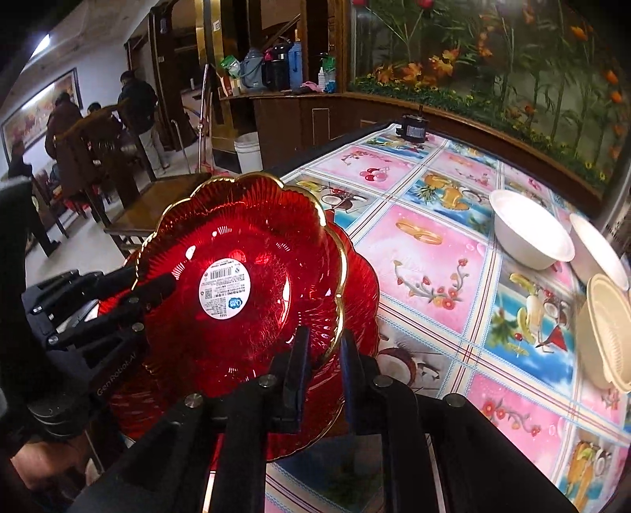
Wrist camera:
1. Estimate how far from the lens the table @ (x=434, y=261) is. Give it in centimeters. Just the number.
21.8
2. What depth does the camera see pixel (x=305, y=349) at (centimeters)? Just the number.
9.6
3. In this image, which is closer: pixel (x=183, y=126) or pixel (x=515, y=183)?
pixel (x=515, y=183)
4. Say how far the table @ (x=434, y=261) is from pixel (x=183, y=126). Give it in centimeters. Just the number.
379.4
